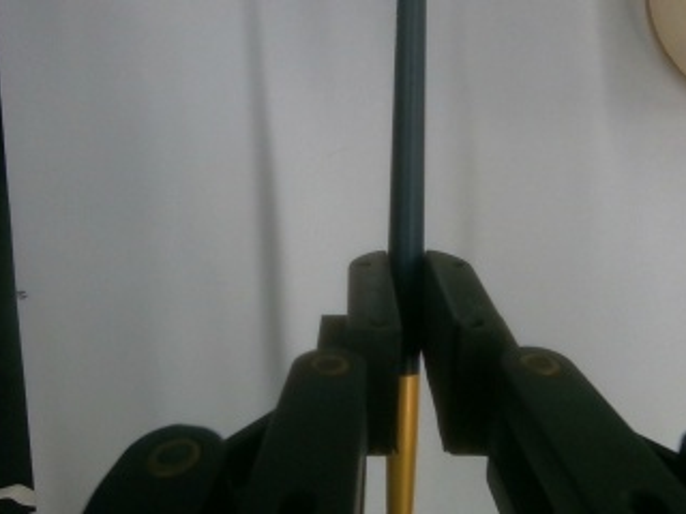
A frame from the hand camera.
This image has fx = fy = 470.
Report the depth difference of the spot at pixel (571, 78) with respect to the spot at pixel (43, 153).
about 41mm
Say the depth of the pencil @ (406, 129).
about 88mm
Report the depth value at the spot at pixel (509, 470).
about 62mm
what is distance of the spot at pixel (526, 165) to the camera
about 203mm
closest to cam between the spot at pixel (577, 215) and the spot at pixel (93, 253)?
the spot at pixel (93, 253)
For this image, determine the depth of the spot at pixel (305, 313).
about 184mm
